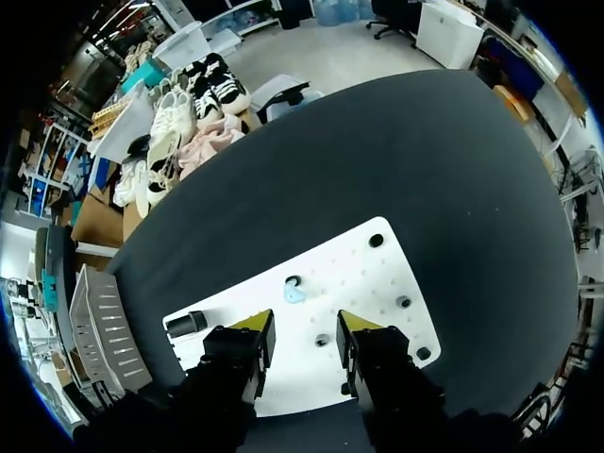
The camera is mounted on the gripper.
Input: Could you figure out which of the surface at x=320, y=360 and the surface at x=360, y=142 is farther away? Tell me briefly.
Output: That would be the surface at x=360, y=142.
Input: More than 60 centimetres between the camera and the surface at x=293, y=92?
Output: yes
Input: Estimate the camera's range to the surface at x=335, y=272. A rough figure will do. Tell me briefly.
Output: 17 centimetres or so.
Input: What's the straight distance from the surface at x=320, y=360 over to the white board at pixel x=363, y=274? A rough figure will do. Tell me briefly.
Output: Straight line: 9 centimetres.
Input: whats closer to the camera the white board at pixel x=363, y=274 or the surface at x=307, y=192
Tell me briefly.
Output: The white board at pixel x=363, y=274, it seems.
Input: In this picture, how far from the camera is the surface at x=329, y=368? A rough figure will do. Tell me briefly.
Output: Somewhere near 16 centimetres.
